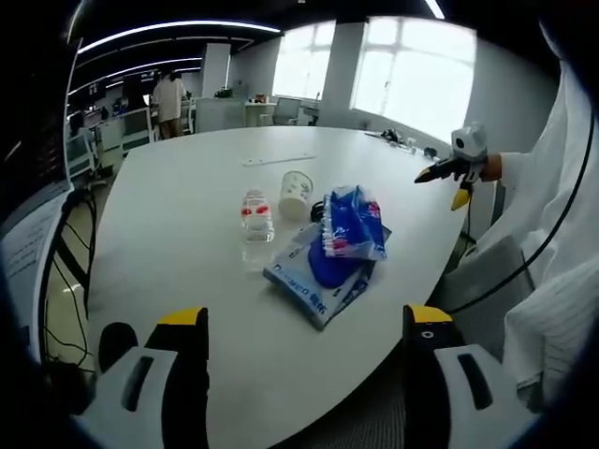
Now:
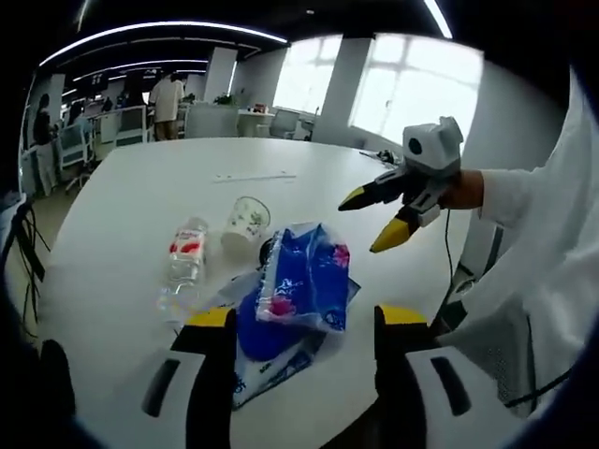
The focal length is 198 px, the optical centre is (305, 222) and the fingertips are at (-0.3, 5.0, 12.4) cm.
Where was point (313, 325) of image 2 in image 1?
[366, 256]
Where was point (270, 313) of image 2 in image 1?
[334, 250]
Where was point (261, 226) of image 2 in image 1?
[308, 193]
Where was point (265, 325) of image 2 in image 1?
[331, 260]
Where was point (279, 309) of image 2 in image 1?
[340, 246]
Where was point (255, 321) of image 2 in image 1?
[325, 257]
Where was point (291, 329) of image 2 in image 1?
[351, 261]
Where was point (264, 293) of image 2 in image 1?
[326, 237]
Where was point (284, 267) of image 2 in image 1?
[336, 219]
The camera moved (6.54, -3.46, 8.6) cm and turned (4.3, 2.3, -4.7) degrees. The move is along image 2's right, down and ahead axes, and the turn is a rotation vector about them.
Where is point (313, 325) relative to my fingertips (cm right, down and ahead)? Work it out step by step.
Match in image 1: (366, 256)
Lens distortion: too large to triangulate
Depth ≈ 18.2 cm
Right of the camera ≈ 0.8 cm
Down from the camera ≈ 10.5 cm
From the fingertips = (right, down, depth) - fingertips = (0.8, 10.5, 18.2) - (-0.3, 5.0, 12.4) = (1.1, 5.5, 5.8) cm
Between the fingers? no
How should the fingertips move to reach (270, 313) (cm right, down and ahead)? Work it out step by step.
Match in image 1: (334, 250)
Lens distortion: too large to triangulate
Depth ≈ 19.5 cm
Right of the camera ≈ -3.9 cm
Down from the camera ≈ 9.9 cm
From the fingertips = (right, down, depth) - fingertips = (-3.9, 9.9, 19.5) - (-0.3, 5.0, 12.4) = (-3.6, 4.9, 7.1) cm
Between the fingers? no
